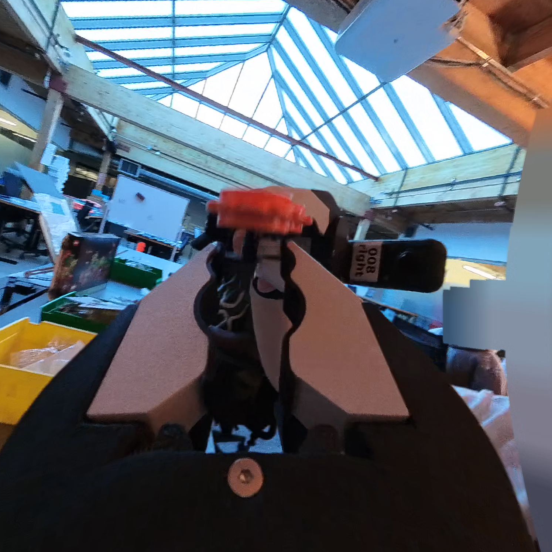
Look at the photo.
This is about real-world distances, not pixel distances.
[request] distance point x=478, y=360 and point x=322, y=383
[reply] 1181 millimeters.
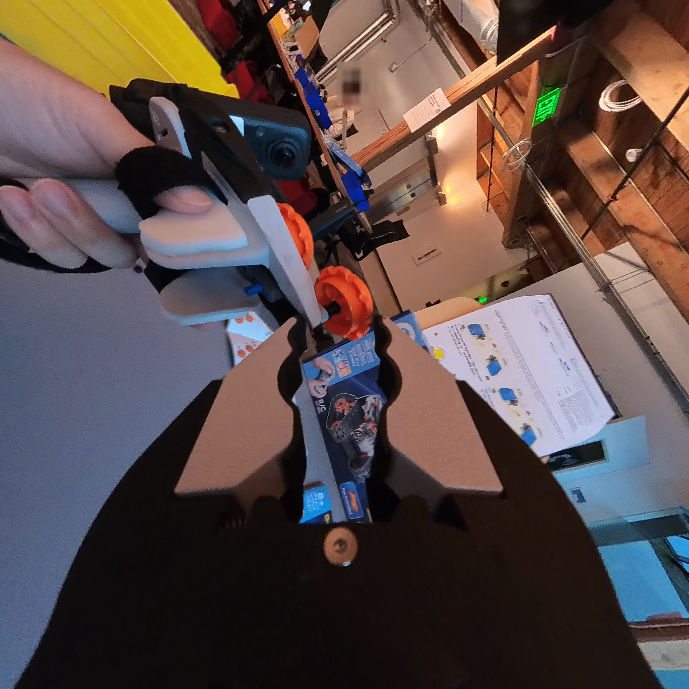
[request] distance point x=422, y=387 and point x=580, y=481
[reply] 5015 millimeters.
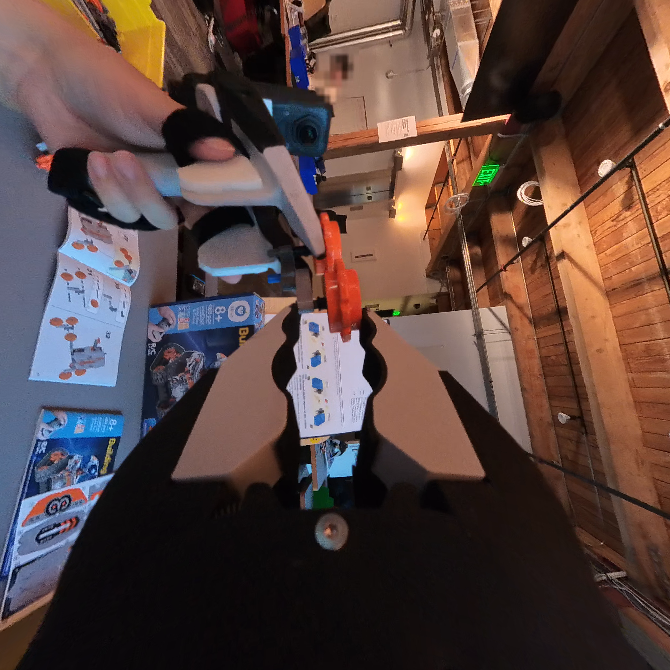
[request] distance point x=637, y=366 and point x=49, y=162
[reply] 3729 millimeters.
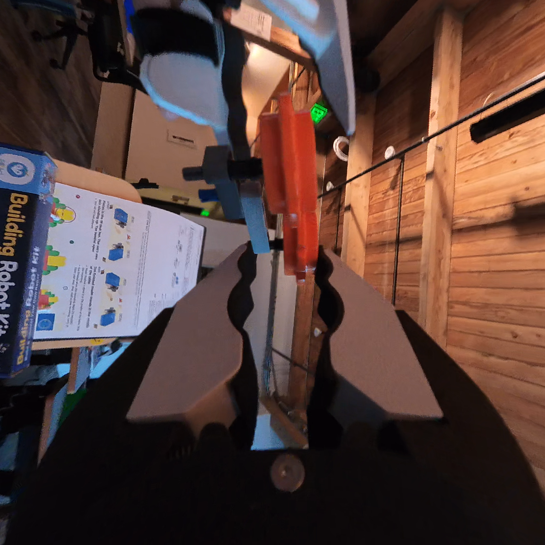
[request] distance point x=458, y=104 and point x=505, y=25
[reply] 598 millimeters.
